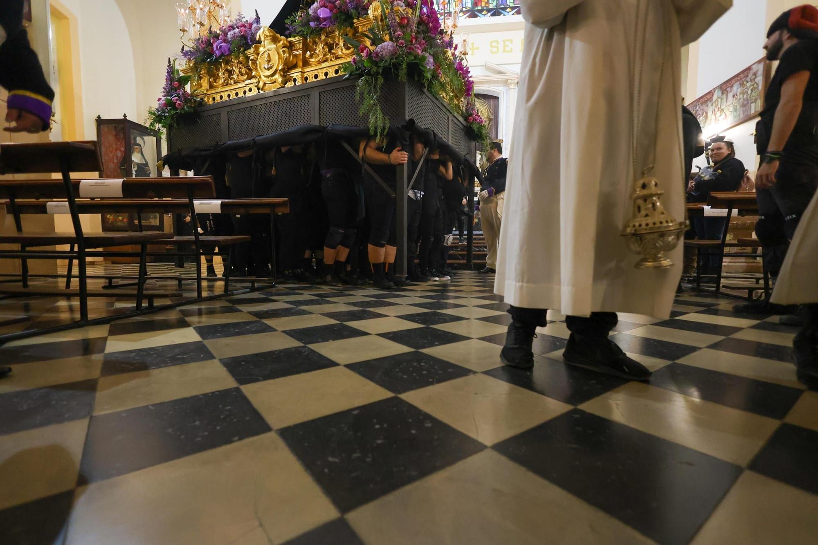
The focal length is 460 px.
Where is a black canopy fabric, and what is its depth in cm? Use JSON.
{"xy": [314, 137], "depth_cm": 386.5}
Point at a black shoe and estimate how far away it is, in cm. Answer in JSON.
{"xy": [603, 357], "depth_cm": 158.9}
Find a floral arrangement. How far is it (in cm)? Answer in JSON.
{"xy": [224, 41], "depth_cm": 483.7}
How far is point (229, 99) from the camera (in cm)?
492.9
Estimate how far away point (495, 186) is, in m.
4.785
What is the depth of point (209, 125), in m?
5.085
